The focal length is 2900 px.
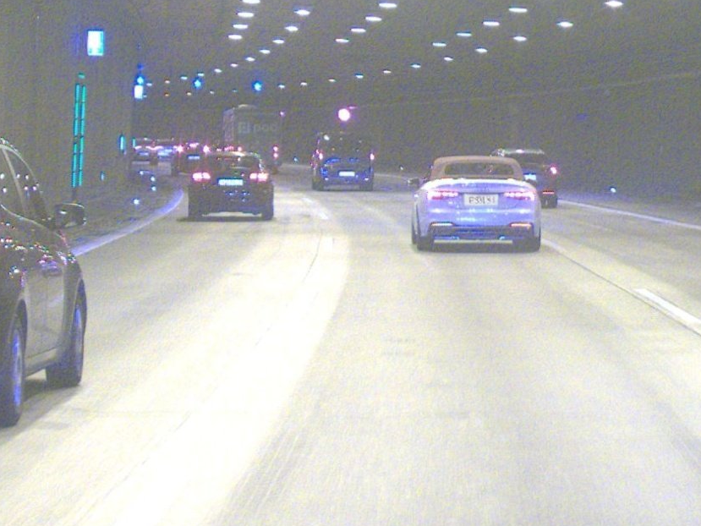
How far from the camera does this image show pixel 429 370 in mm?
19745

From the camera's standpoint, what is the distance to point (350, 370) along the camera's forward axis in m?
19.7

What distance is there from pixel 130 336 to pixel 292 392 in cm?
551

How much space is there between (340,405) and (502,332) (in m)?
6.60

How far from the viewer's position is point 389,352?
2150 cm

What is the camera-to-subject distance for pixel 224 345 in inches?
876

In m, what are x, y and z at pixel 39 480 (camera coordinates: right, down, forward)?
(-1.43, 1.00, 13.51)

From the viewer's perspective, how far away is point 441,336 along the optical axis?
2337 centimetres

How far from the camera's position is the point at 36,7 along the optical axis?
1819 inches

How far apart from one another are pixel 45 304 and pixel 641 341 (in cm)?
794

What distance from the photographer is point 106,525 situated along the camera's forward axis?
11.8 meters

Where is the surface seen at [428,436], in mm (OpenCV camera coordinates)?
(412, 911, 15307)

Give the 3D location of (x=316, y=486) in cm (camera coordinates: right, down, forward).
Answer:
(-15, 100, 1313)

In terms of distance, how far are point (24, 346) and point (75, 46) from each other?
3889cm

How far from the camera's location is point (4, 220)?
14046 mm

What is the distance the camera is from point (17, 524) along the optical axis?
39.3ft
